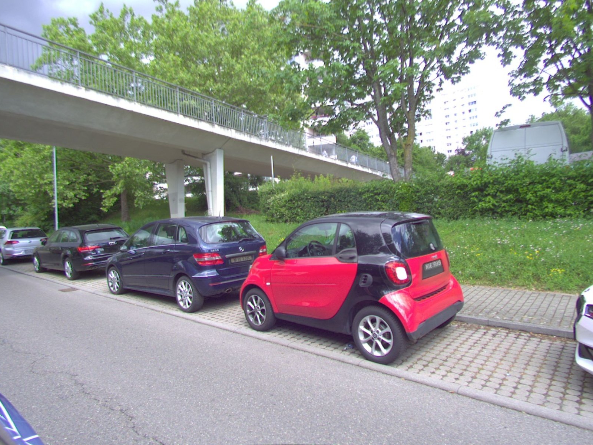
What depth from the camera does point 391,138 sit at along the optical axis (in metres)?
11.1

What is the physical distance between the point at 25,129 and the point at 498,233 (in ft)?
52.3

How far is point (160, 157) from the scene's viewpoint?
1889cm

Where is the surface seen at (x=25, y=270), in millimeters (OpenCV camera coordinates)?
(-9325, 1616, 12654)

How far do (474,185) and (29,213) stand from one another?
34.4 metres

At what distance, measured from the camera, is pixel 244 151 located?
19450 millimetres

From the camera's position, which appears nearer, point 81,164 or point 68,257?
point 68,257

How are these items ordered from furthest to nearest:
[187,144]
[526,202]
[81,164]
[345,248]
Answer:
1. [81,164]
2. [187,144]
3. [526,202]
4. [345,248]

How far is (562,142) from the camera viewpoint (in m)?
9.73

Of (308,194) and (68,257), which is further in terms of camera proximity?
(308,194)

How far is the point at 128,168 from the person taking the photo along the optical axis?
24114 mm

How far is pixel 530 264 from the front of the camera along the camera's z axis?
6.75 metres

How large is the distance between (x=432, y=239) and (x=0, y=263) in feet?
56.5

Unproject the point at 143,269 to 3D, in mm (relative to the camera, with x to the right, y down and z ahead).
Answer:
(-2884, 852, 6939)

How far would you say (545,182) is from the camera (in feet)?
28.5

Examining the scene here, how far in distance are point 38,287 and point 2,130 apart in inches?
295

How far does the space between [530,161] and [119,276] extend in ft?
35.1

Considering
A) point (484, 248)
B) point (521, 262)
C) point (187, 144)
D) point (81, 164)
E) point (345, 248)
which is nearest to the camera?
point (345, 248)

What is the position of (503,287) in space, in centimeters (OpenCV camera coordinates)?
(355, 109, 638)

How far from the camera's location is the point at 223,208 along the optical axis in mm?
18470

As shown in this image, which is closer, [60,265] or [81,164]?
[60,265]

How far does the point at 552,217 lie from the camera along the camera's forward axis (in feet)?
28.3

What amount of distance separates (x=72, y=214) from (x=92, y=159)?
5395 millimetres
